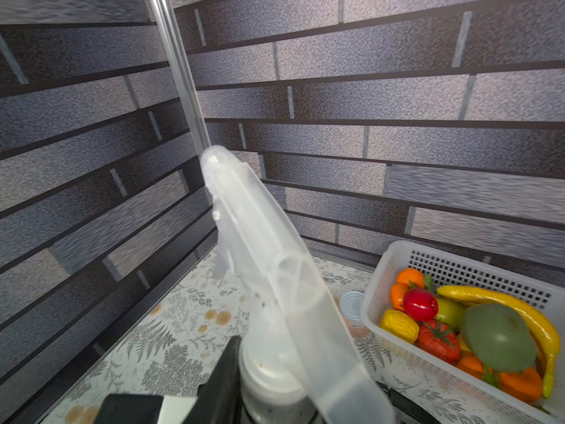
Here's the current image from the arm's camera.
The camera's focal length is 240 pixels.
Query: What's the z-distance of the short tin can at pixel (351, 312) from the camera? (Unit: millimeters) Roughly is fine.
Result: 526 mm
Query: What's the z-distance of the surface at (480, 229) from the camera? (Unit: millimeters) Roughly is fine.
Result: 538 mm
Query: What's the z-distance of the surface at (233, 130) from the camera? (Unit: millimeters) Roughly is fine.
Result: 717 mm
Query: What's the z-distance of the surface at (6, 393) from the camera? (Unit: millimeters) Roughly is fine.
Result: 460 mm
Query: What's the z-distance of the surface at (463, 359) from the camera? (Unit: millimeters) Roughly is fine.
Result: 434 mm
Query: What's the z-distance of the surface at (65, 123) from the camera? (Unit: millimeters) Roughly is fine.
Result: 474 mm
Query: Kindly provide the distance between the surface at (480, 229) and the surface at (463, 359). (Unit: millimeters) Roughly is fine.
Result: 263 mm
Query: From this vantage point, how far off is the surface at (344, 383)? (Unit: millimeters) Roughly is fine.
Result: 68 mm
